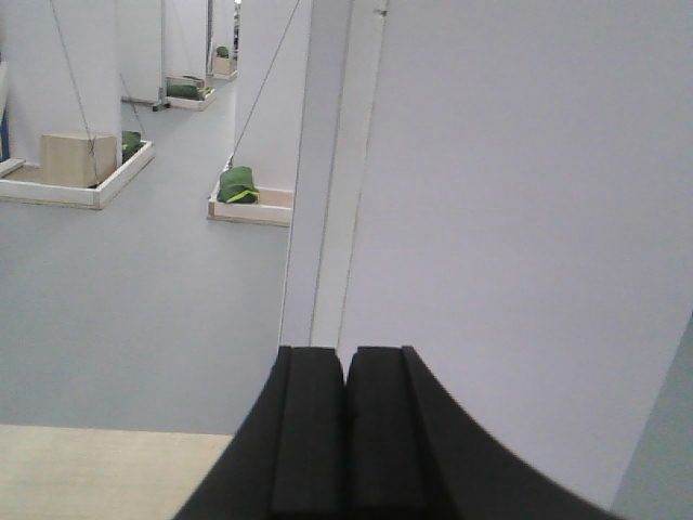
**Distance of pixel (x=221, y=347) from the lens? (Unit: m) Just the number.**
2.276

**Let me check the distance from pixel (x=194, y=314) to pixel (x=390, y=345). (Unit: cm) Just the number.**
203.3

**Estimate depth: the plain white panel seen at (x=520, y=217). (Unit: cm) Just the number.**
55.1

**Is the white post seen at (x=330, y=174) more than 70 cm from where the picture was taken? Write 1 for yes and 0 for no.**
0

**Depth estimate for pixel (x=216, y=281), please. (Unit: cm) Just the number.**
282.4

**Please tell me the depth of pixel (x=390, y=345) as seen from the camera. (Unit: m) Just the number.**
0.585

